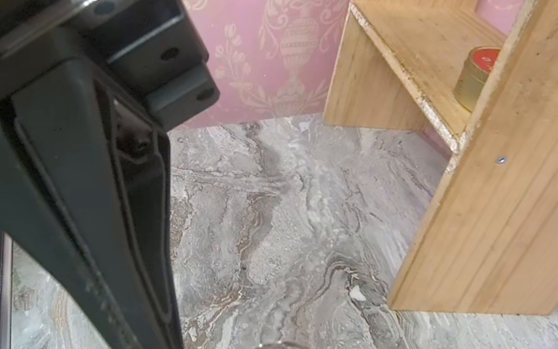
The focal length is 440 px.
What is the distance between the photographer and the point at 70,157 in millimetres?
103

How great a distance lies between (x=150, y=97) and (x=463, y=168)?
1.127 feet

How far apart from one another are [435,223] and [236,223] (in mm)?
256

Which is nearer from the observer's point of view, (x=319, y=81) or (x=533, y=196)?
(x=533, y=196)

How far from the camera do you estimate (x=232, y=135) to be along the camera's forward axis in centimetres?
76.6

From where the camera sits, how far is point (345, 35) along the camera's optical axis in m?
0.745

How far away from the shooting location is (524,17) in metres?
0.350

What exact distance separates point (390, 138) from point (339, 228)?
10.90 inches

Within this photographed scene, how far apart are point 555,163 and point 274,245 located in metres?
0.310

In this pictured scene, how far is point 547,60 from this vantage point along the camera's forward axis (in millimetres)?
368

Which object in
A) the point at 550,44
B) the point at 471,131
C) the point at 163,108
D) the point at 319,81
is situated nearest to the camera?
the point at 163,108

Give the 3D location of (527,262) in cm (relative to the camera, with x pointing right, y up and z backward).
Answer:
(26.1, -8.8, -51.1)

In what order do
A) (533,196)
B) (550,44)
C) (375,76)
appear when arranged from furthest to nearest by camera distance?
(375,76), (533,196), (550,44)

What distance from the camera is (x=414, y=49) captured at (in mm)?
590

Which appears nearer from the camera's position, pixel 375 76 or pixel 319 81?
pixel 375 76

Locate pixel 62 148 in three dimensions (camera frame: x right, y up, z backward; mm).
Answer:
(-55, 6, -103)

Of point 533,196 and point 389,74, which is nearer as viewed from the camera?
point 533,196

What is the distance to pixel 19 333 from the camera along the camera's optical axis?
1.383 ft

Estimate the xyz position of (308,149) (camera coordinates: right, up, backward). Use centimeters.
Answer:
(4.5, 4.1, -77.1)

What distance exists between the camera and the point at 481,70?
0.456 metres

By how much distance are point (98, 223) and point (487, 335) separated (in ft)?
1.767

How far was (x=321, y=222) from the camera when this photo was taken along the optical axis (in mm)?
634

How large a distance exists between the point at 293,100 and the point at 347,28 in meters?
0.211
